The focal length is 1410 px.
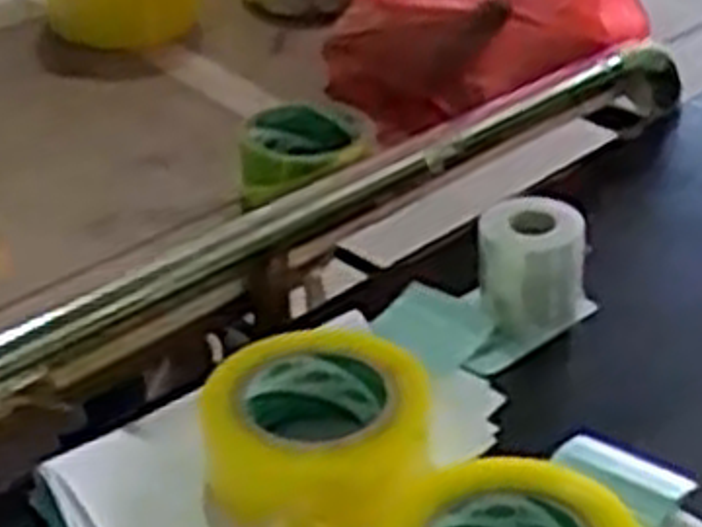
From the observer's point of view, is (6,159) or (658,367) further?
(6,159)

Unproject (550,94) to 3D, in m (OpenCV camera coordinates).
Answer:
(0.152, -0.129, 1.063)

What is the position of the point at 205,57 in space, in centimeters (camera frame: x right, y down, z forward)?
(-12.4, -17.7, 121.8)

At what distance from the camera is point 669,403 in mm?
853

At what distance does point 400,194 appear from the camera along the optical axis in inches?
40.32

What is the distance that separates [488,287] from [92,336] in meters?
0.260

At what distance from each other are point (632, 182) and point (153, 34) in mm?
447

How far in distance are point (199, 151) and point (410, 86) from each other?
0.187m

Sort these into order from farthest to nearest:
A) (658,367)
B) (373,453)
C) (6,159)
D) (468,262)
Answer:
1. (6,159)
2. (468,262)
3. (658,367)
4. (373,453)

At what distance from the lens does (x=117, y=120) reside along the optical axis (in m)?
1.144

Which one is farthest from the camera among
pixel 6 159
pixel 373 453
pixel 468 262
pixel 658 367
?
pixel 6 159

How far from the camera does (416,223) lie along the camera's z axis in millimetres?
1075

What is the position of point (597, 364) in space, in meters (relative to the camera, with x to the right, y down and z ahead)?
(0.160, 0.065, 0.909)

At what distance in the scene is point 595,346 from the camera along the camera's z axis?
92.6cm

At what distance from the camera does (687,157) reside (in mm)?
1129

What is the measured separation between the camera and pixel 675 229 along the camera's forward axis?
3.367 ft

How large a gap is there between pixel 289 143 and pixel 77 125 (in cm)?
20.5

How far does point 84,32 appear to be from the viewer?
120.2 cm

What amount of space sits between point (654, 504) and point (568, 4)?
0.473m

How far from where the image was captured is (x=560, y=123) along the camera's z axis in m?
1.097

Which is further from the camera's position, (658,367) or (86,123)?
(86,123)

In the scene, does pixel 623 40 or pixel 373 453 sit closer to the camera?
pixel 373 453

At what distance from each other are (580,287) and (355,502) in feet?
0.820
